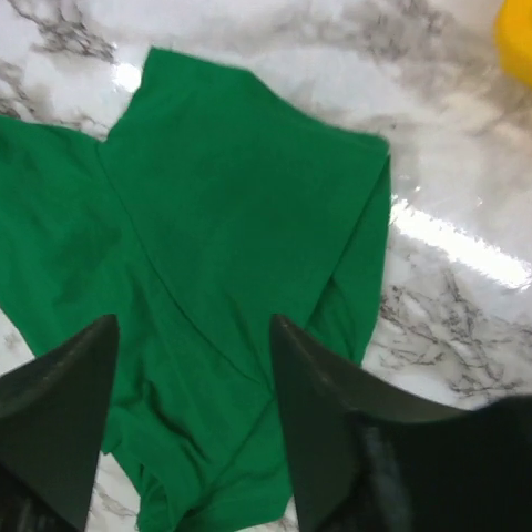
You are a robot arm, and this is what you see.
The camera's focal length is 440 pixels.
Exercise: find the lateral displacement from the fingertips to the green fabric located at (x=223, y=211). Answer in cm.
1.5 cm right

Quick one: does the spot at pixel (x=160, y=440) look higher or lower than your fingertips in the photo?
lower

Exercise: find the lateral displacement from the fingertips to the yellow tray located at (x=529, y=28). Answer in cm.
13.8 cm right

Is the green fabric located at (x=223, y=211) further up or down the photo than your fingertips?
up

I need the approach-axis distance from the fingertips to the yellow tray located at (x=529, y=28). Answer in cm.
roughly 10.8 cm

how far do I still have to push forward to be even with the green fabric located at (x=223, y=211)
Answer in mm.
roughly 121 mm

